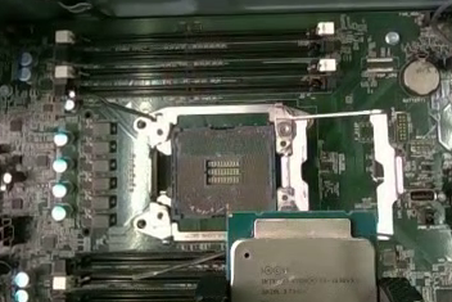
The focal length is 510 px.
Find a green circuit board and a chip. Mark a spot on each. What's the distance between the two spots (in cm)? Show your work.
Green circuit board: at (373, 48), depth ≈ 29.6 cm
Chip: at (224, 167), depth ≈ 28.7 cm
Gap across the image ≈ 10.9 cm
Depth gap = 29.6 − 28.7 = 0.9 cm
Straight-line distance = √(gap across the image² + depth gap²) = √(10.9² + 0.9²) = 10.9 cm
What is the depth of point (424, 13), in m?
0.297
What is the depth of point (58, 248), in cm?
28.8
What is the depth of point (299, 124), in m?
0.286
